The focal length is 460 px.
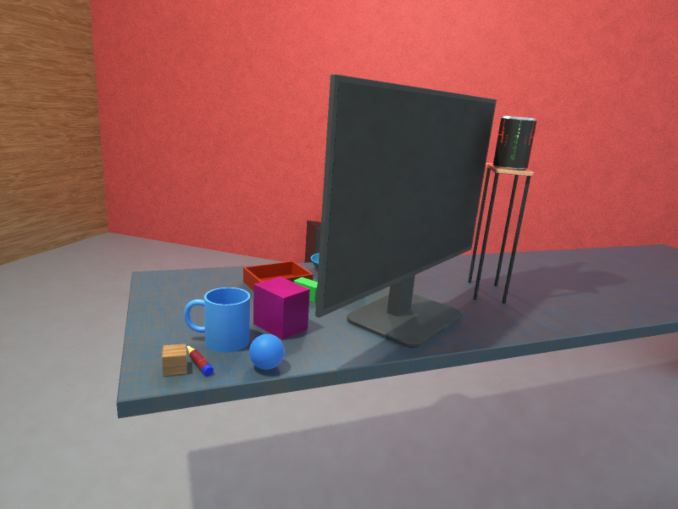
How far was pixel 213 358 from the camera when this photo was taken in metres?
0.769

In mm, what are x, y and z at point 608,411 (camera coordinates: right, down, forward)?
(1164, 678, 1994)

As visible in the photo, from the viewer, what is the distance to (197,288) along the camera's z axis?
3.425 ft

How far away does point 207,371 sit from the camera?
715 mm

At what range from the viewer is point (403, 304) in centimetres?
96.5

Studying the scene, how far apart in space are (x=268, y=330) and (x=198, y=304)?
142mm

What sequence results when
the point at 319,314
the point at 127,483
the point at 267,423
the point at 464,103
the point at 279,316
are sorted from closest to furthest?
1. the point at 319,314
2. the point at 279,316
3. the point at 464,103
4. the point at 127,483
5. the point at 267,423

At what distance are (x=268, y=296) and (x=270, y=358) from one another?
0.507ft

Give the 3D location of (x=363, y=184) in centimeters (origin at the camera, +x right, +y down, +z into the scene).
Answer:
(3.8, -11.0, 72.7)

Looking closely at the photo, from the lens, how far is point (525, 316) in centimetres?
102.5

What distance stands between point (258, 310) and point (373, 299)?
0.953 ft

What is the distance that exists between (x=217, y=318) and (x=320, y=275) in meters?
0.201

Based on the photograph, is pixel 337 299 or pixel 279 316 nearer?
pixel 337 299

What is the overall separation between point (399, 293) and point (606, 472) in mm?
1288

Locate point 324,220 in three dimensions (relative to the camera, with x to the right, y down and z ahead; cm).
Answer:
(-2.2, -5.0, 67.8)

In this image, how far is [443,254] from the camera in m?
1.034

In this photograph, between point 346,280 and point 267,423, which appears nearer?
point 346,280

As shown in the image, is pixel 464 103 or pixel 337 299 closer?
pixel 337 299

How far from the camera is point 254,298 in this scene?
878 mm

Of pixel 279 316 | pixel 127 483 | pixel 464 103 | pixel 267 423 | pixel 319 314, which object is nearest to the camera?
pixel 319 314

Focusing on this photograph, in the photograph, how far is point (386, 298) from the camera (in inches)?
41.04

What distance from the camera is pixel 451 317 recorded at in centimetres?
96.8

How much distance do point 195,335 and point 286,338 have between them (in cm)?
16.4
